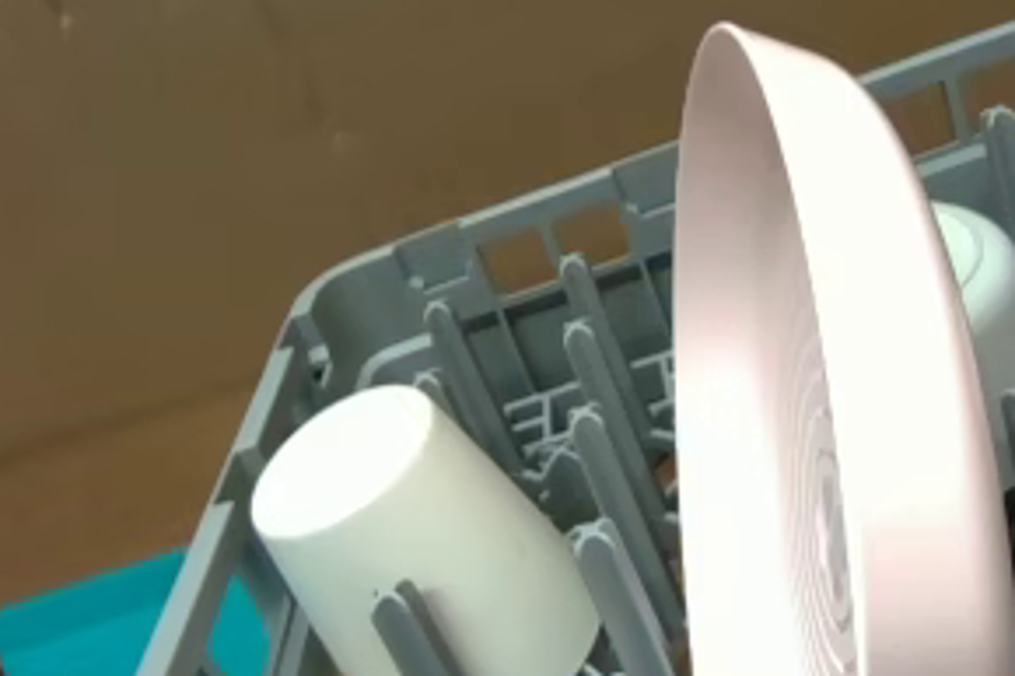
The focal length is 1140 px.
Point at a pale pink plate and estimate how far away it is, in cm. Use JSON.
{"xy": [887, 590], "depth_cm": 11.6}
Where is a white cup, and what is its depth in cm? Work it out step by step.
Position in the image: (390, 506)
Edge pixels: (321, 638), (526, 498)
Apparent size = sqrt((526 - 321)**2 + (638 - 498)**2) = 248 px
True size ~ 6.5 cm
Distance = focal length * true size / apparent size = 1140 * 6.5 / 248 = 29.9 cm
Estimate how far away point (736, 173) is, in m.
0.247
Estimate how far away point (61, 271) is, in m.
0.644
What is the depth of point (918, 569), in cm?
11.6
